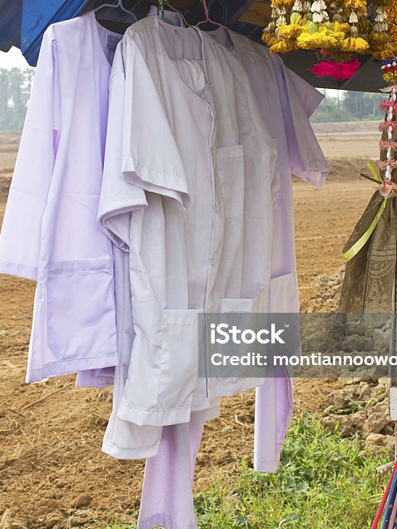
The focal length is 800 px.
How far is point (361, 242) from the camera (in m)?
2.512
